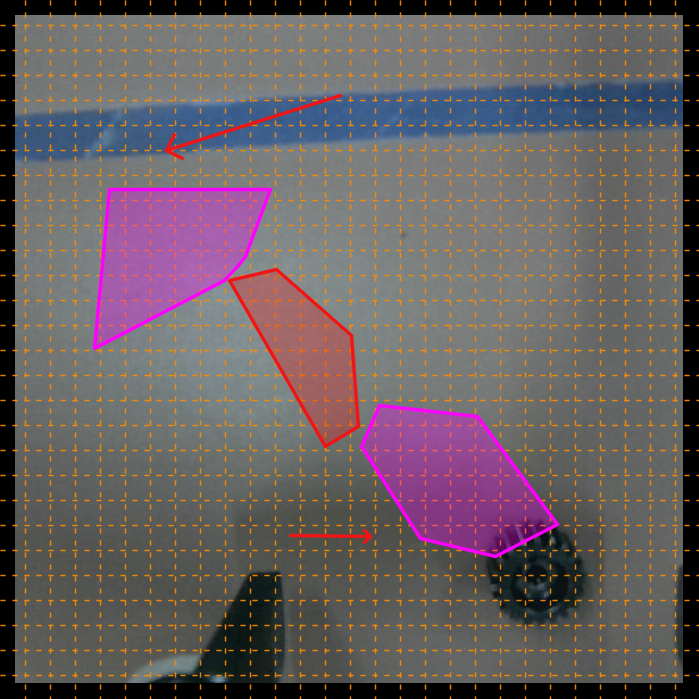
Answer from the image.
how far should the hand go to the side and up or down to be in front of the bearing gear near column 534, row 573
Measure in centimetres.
Right by 1.3 cm and up by 0.6 cm
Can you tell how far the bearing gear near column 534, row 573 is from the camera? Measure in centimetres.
Approximately 15.1 cm
